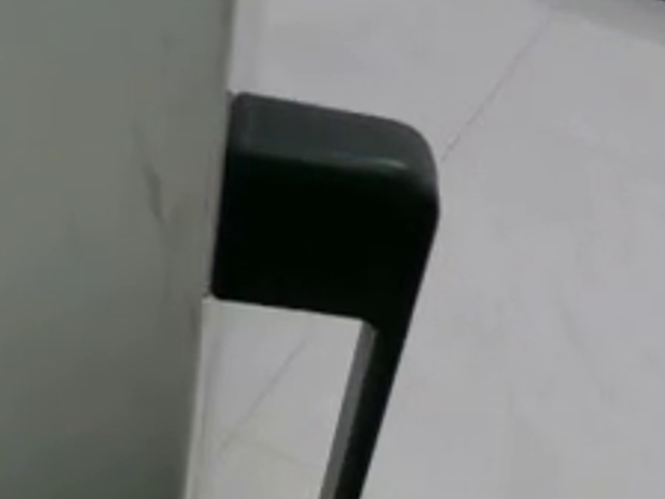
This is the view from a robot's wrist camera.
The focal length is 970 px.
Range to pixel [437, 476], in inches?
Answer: 31.3
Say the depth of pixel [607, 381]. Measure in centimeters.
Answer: 91.7
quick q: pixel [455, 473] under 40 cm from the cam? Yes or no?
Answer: no
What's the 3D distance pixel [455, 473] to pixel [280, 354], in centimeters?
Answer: 18.6
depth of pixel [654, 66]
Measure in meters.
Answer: 1.464
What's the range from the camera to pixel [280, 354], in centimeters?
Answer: 86.3
